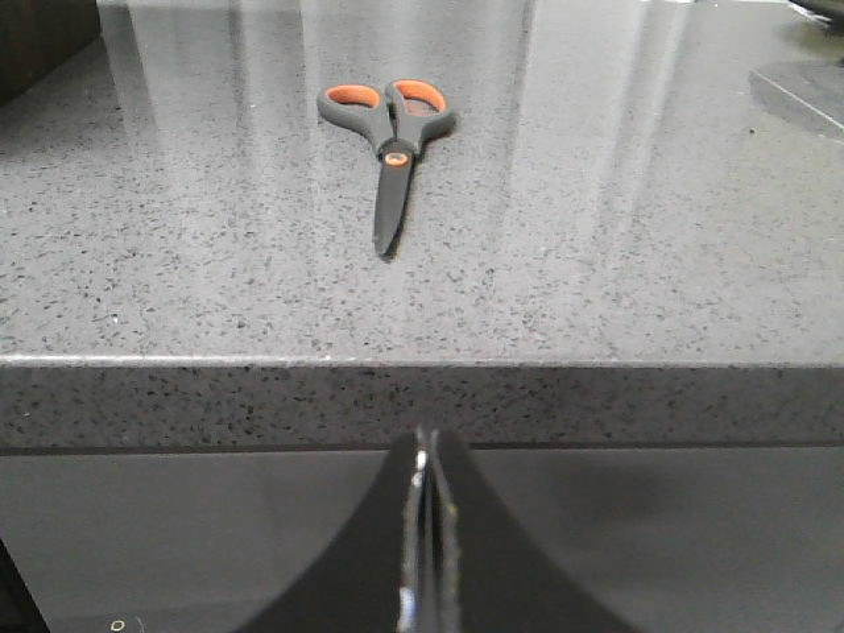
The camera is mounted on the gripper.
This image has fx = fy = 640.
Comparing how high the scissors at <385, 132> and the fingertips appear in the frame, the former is higher.
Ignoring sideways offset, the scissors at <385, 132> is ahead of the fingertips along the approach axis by 26 centimeters.
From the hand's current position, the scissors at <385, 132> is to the left.
